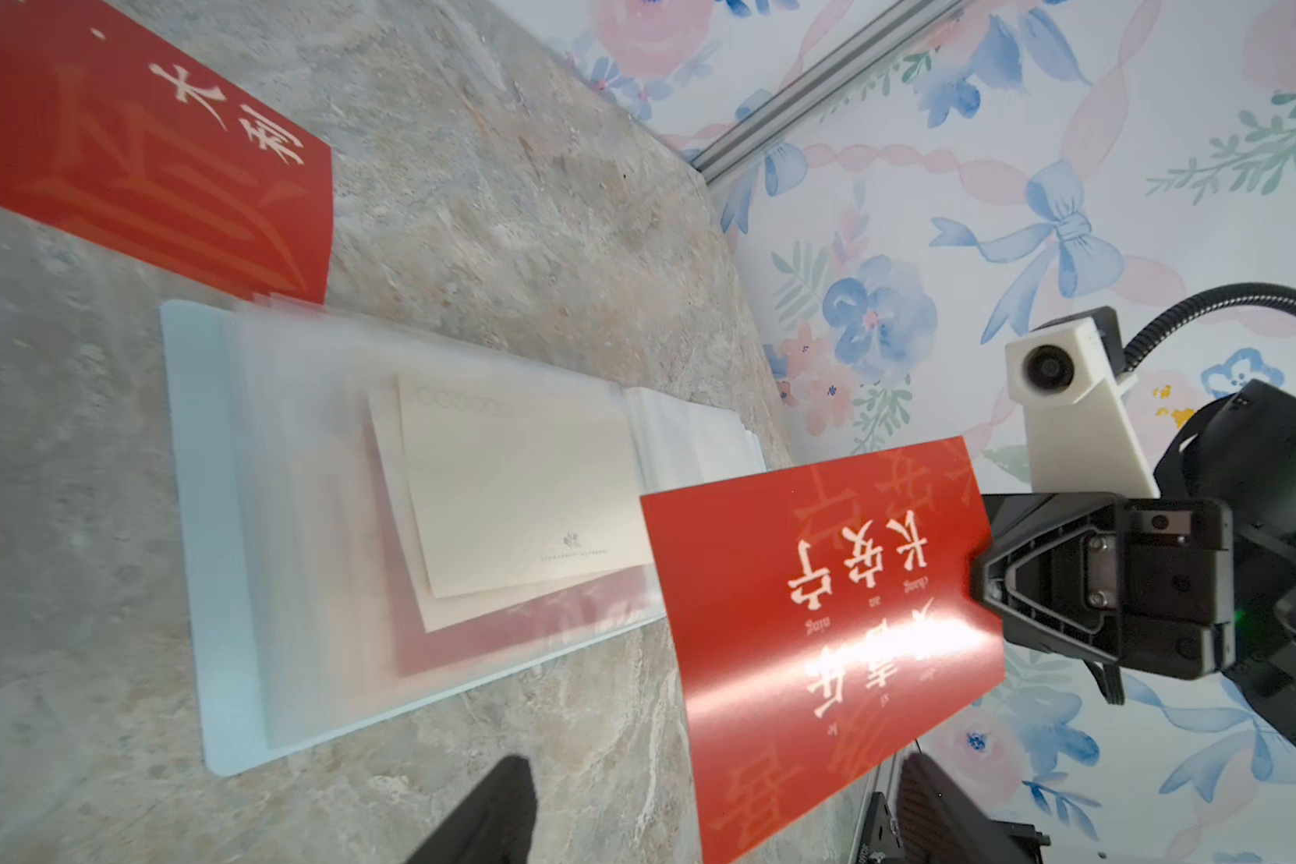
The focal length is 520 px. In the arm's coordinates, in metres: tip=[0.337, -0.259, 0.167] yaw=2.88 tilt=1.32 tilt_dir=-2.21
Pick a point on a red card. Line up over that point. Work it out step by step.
Red card: pixel (835, 638)
Going straight down, the gripper lands at: (318, 828)
Offset right in the image ≈ 0.057 m
Offset up in the image ≈ 0.041 m
Image right, in the arm's axes = (cos(yaw), sin(yaw)) = (cos(2.88), sin(2.88)) = (-0.966, 0.259)
Image up, in the arm's axes = (-sin(yaw), cos(yaw)) = (-0.259, -0.966)
Move = offset right × image right + offset up × image up = 0.057 × (-0.966, 0.259) + 0.041 × (-0.259, -0.966) = (-0.066, -0.025) m
New position = tip + move = (0.337, -0.259) + (-0.066, -0.025) = (0.271, -0.284) m
Length of the move = √((-0.066)² + (-0.025)²) = 0.071 m
Already lined up (within 0.02 m)? 0.071 ≥ 0.02, so no
